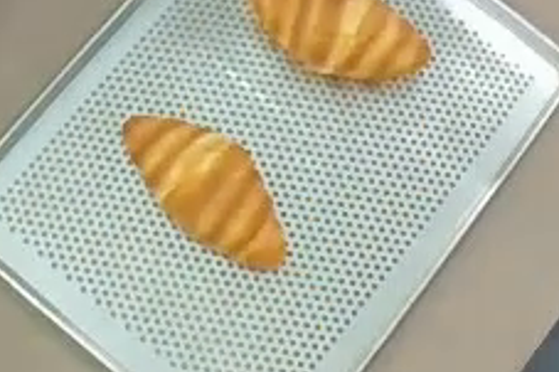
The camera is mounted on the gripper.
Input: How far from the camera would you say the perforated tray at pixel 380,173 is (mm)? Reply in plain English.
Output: Along the camera's viewing axis, the perforated tray at pixel 380,173 is 649 mm out.
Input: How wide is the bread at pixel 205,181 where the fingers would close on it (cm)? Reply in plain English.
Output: The bread at pixel 205,181 is approximately 6.7 cm in width.
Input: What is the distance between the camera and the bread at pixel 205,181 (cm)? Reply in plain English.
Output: The camera sees the bread at pixel 205,181 at a depth of 60.3 cm.
